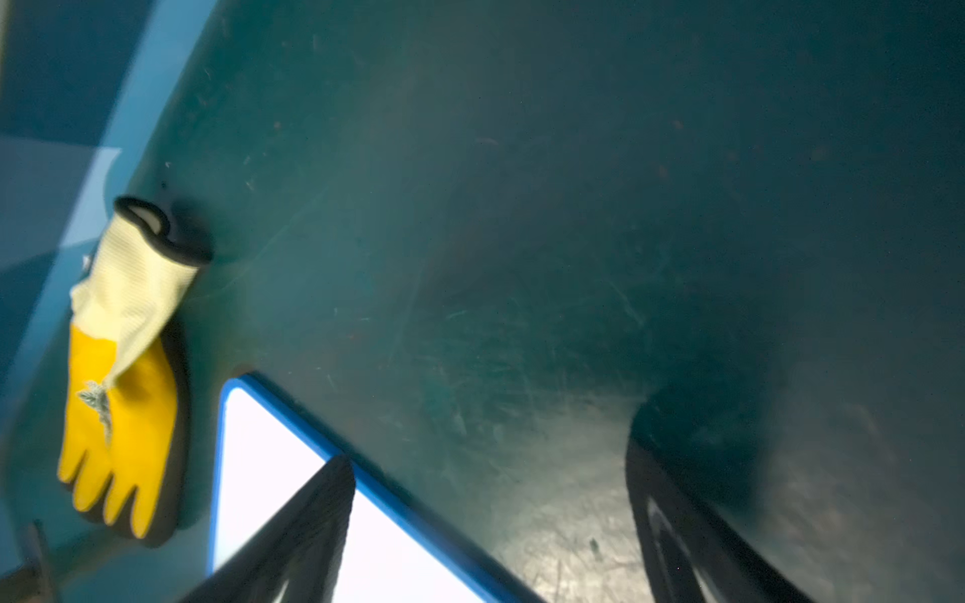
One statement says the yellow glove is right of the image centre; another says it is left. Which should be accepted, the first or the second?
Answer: The second
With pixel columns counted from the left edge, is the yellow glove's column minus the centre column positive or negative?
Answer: Negative
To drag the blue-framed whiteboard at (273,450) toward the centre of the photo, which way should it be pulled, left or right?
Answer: Right
